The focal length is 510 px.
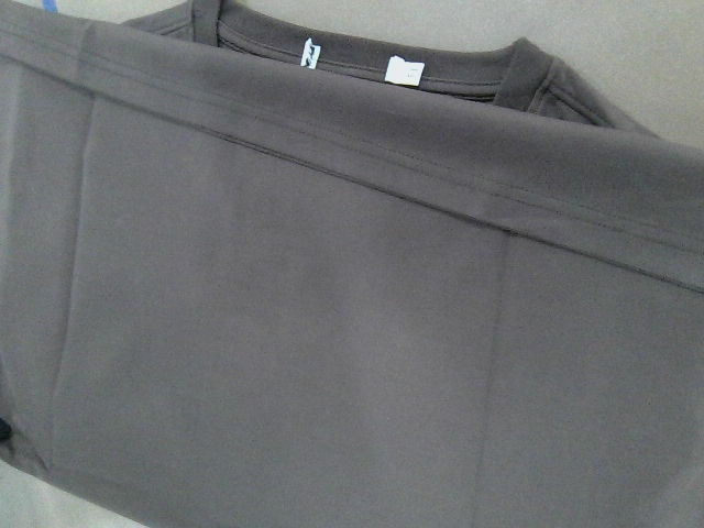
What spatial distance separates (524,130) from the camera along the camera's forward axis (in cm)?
24.7

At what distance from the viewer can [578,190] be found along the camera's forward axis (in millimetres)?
253

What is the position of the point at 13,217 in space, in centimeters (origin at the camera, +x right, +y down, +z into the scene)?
(-23.2, -3.1, 34.7)

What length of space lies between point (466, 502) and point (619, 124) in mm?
217

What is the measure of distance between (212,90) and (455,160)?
0.15 meters

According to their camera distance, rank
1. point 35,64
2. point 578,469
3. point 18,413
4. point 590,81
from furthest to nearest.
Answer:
point 18,413 > point 35,64 > point 578,469 > point 590,81

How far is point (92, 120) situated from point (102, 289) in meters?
0.11

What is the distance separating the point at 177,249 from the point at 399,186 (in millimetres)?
150

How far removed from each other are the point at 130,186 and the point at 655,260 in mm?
307

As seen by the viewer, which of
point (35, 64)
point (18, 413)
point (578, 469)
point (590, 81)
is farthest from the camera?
point (18, 413)

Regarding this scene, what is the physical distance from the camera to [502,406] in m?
0.28

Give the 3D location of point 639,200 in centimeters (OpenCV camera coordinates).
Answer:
(13.8, -3.0, 24.5)

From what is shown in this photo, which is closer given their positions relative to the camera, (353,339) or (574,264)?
(574,264)

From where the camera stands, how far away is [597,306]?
268 millimetres

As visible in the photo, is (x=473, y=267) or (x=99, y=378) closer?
(x=473, y=267)

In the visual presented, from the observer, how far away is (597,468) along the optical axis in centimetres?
27.1

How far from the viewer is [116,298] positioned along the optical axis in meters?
0.34

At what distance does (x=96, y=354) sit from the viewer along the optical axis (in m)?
0.34

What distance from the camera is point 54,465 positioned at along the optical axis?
1.211 ft

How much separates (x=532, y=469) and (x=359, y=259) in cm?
15.0

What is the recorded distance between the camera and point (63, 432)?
35.6 centimetres

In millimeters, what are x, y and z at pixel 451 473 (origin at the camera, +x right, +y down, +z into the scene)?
(56, 120, 289)

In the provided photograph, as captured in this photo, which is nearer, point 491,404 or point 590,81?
point 590,81
